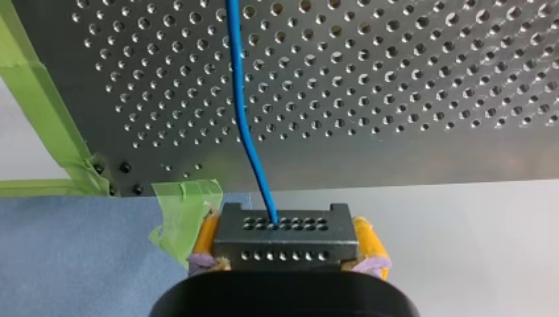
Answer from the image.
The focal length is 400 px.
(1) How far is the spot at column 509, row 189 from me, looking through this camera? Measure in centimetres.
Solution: The camera is 40 cm from the spot at column 509, row 189.
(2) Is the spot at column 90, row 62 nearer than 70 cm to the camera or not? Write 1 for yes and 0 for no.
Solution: 1
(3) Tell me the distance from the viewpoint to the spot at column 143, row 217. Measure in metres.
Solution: Close to 0.56 m.
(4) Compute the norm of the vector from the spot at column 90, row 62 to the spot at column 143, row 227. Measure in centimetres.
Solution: Best guess: 29 cm.
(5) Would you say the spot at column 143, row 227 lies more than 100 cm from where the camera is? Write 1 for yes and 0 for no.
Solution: 0
